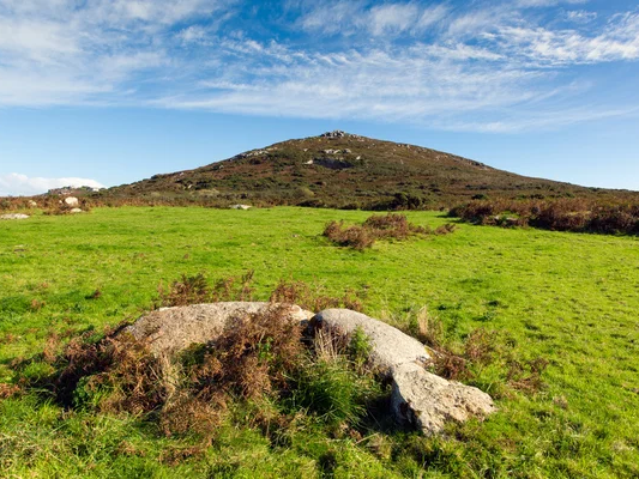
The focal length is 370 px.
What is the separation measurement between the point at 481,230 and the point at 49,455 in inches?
1228

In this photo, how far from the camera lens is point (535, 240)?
1050 inches

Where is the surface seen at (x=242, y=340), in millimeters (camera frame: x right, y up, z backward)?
(-1469, -1944, -7052)

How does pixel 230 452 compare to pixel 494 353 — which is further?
pixel 494 353

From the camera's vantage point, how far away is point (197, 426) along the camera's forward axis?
5.87 metres

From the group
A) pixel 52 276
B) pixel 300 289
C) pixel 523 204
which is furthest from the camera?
pixel 523 204

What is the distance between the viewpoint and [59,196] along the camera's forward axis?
4641cm

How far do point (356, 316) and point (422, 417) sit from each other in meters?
2.79

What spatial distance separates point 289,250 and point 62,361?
1462 centimetres

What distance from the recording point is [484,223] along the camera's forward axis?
3448 cm

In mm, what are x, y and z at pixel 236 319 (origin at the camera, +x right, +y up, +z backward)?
(-1747, -1687, -7778)

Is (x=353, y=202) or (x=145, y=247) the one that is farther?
(x=353, y=202)

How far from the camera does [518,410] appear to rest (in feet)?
21.5

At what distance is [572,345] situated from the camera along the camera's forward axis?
9470 mm

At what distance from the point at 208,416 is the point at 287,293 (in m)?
4.71

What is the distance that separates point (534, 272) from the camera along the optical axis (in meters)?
17.7

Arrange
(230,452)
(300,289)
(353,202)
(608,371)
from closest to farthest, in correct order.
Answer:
(230,452)
(608,371)
(300,289)
(353,202)

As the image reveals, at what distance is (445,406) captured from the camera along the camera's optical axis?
20.3ft

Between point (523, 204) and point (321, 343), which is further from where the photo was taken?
point (523, 204)

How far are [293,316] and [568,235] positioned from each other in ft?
94.9

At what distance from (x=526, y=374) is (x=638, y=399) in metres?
1.88

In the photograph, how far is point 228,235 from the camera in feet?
85.1

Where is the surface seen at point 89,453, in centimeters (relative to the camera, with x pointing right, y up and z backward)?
(-340, -317, -547)
